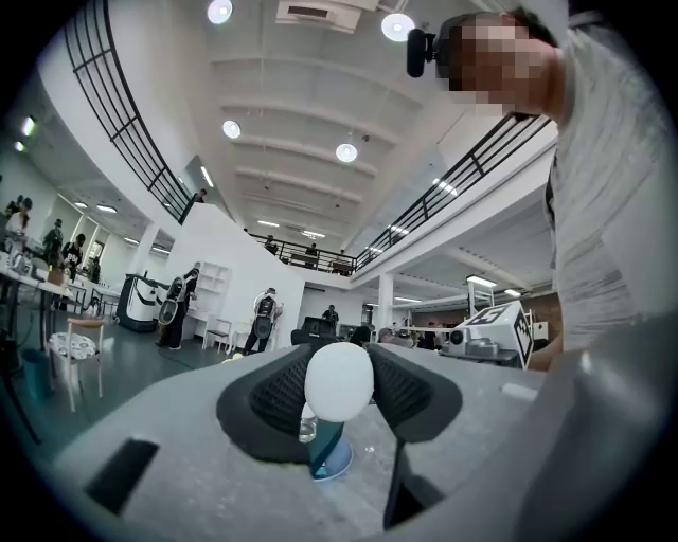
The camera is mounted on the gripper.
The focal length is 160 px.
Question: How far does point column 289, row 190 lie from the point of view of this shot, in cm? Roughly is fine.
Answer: 585

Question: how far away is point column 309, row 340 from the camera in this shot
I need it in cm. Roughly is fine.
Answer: 146

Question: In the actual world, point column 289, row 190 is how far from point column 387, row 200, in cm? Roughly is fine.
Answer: 384

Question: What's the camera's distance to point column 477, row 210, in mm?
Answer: 1582

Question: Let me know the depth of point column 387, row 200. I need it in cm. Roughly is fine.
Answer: 438

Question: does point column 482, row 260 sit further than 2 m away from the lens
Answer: yes

